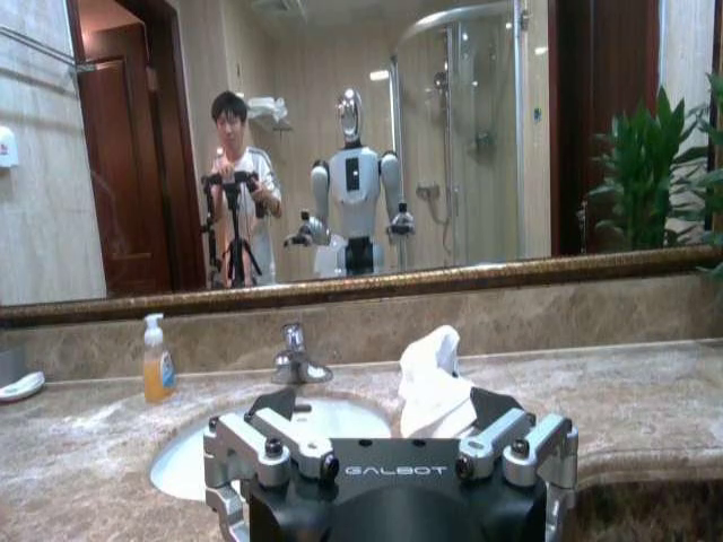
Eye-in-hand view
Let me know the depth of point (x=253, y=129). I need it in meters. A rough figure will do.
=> 2.98
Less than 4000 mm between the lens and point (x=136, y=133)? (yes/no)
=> Yes.
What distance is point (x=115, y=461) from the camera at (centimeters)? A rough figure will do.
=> 68
